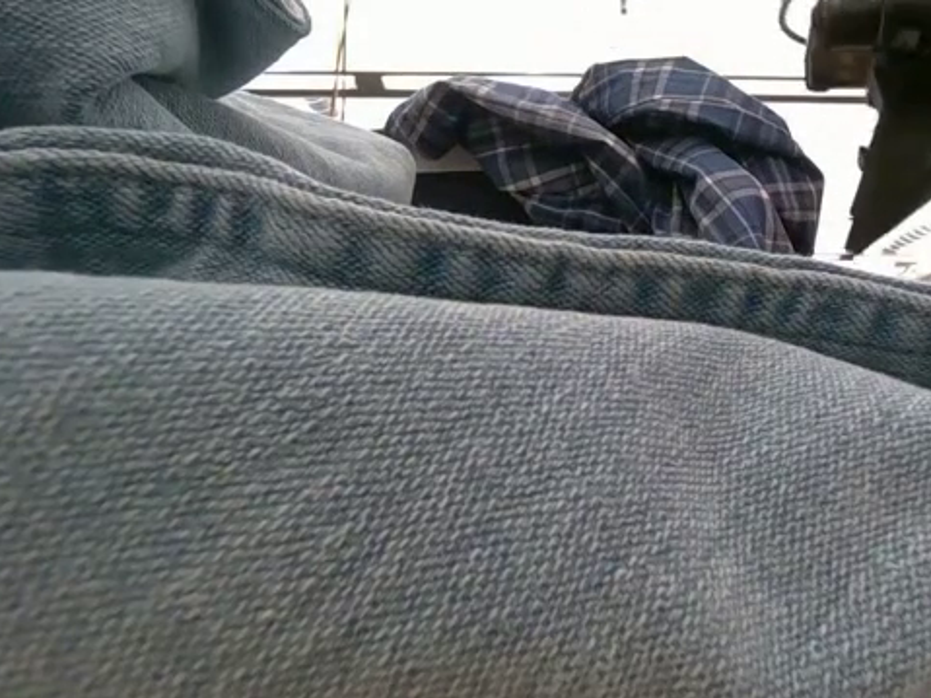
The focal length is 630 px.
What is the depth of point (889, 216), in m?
0.399
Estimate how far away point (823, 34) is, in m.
0.376
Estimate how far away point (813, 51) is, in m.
0.378
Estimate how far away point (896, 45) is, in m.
0.355
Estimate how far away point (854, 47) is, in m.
0.370
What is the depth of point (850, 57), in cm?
38.1
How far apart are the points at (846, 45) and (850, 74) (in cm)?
3.3
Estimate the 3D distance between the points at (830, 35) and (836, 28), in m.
0.007
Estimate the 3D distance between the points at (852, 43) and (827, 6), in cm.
2.7
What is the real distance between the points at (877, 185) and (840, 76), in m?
0.107
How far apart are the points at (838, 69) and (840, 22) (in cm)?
3.8
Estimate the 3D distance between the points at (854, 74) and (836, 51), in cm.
2.8
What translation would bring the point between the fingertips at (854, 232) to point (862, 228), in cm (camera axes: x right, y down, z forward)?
1.7, -0.7, 2.7
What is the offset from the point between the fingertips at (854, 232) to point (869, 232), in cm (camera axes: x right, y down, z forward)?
2.1, -0.5, 2.5
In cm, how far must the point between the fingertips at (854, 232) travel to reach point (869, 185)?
4.0
